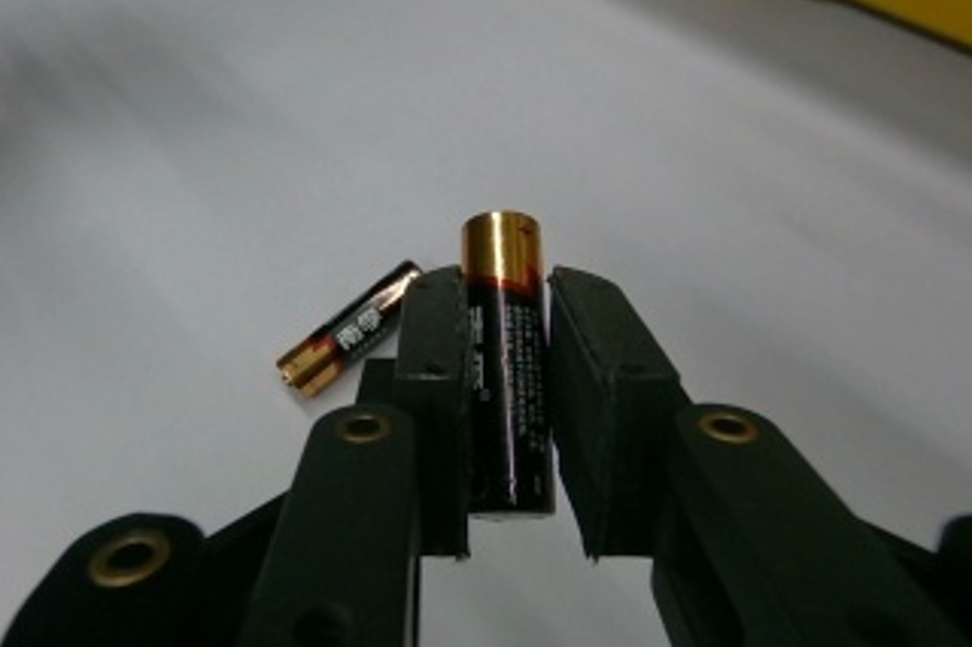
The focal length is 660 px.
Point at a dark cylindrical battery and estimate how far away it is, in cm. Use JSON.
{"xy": [511, 487], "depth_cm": 8.2}
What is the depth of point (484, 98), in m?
0.24
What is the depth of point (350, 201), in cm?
22.4
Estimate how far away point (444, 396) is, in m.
0.07
